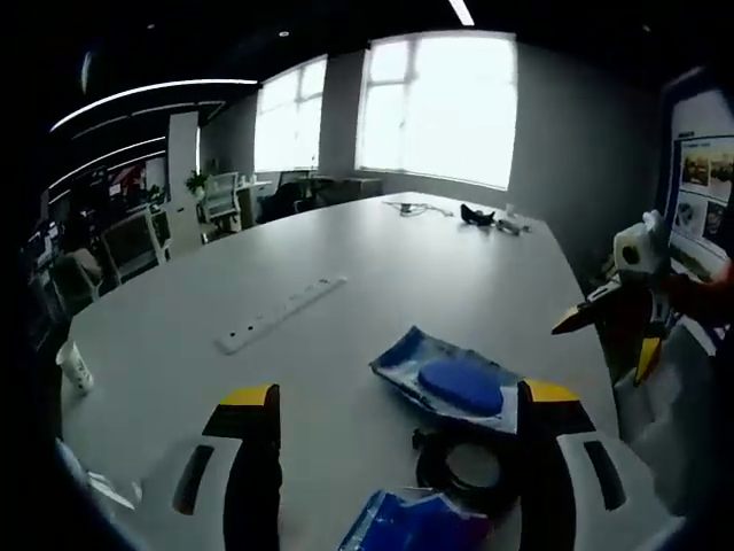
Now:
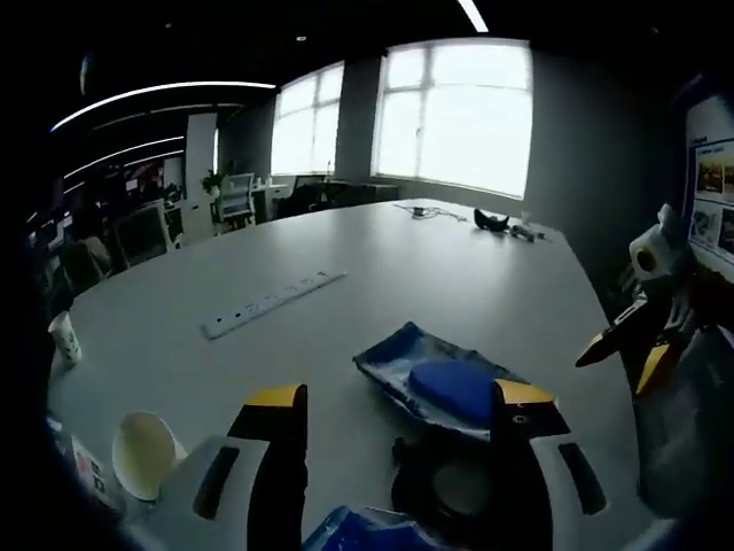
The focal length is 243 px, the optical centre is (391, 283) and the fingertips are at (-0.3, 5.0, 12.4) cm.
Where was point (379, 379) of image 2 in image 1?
[394, 381]
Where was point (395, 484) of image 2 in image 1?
[418, 467]
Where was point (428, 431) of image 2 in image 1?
[440, 421]
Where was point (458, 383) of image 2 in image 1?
[461, 380]
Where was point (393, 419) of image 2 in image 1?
[410, 414]
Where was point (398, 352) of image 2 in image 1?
[406, 355]
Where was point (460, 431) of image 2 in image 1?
[467, 419]
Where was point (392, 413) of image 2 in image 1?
[408, 409]
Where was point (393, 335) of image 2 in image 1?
[401, 340]
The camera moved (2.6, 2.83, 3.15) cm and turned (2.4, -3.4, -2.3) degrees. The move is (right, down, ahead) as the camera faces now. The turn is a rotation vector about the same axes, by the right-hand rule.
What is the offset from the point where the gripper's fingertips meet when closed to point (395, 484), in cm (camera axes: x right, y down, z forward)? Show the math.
Same point in image 1: (418, 467)
Lens distortion: too large to triangulate
Depth by eye ~ 13.8 cm
Right of the camera ~ 0.3 cm
Down from the camera ~ 15.4 cm
From the fingertips = (right, down, depth) - fingertips = (0.3, 15.4, 13.8) - (-0.3, 5.0, 12.4) = (0.6, 10.4, 1.4) cm
If I closed now, would that point be between the fingertips? no
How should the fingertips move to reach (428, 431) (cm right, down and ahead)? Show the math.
Same point in image 1: (440, 421)
Lens distortion: too large to triangulate
Depth by eye ~ 18.7 cm
Right of the camera ~ 3.3 cm
Down from the camera ~ 13.3 cm
From the fingertips = (right, down, depth) - fingertips = (3.3, 13.3, 18.7) - (-0.3, 5.0, 12.4) = (3.6, 8.3, 6.3) cm
If I closed now, would that point be between the fingertips? no
